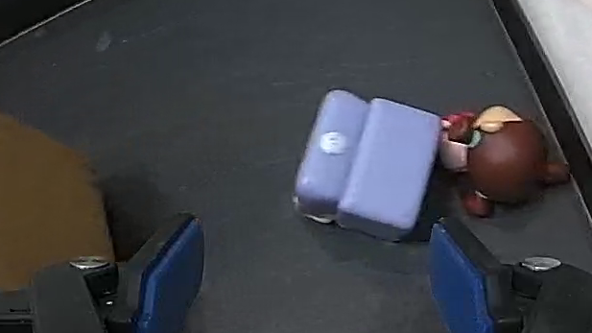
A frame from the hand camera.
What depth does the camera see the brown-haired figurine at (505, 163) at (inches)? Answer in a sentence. The brown-haired figurine at (505, 163) has a depth from the camera of 9.3 in.
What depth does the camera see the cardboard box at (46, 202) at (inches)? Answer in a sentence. The cardboard box at (46, 202) has a depth from the camera of 9.7 in.
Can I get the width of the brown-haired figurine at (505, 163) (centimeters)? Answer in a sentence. The span of the brown-haired figurine at (505, 163) from edge to edge is 3.2 cm.
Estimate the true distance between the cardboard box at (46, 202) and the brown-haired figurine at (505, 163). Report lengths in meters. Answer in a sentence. The segment joining the cardboard box at (46, 202) and the brown-haired figurine at (505, 163) has a length of 0.164 m.
